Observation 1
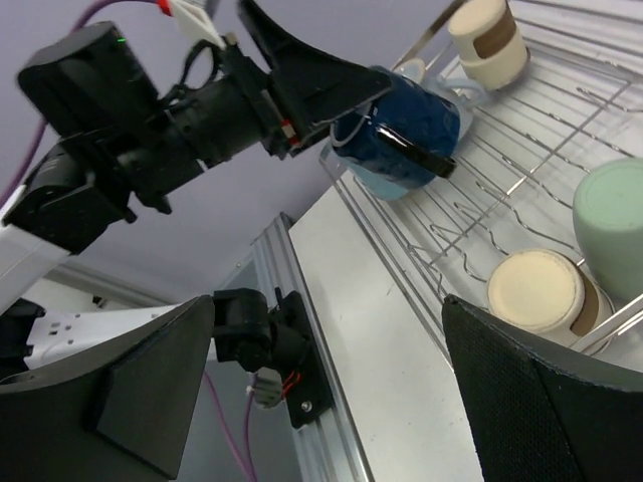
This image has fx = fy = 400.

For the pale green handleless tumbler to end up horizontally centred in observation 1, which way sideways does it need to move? left
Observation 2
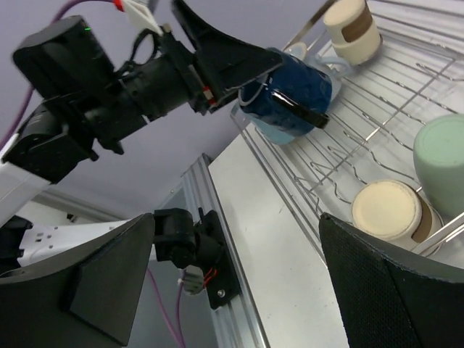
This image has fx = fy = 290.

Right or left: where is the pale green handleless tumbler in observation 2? right
